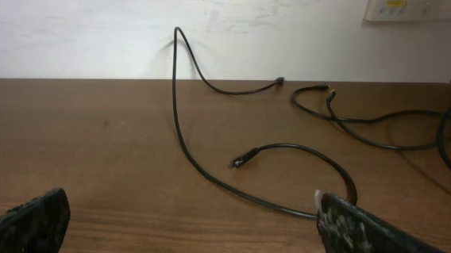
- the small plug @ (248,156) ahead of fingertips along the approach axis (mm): 234
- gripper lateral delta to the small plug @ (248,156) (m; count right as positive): +0.073
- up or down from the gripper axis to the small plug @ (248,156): down
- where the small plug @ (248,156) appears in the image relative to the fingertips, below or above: above
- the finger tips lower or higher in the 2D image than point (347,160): lower
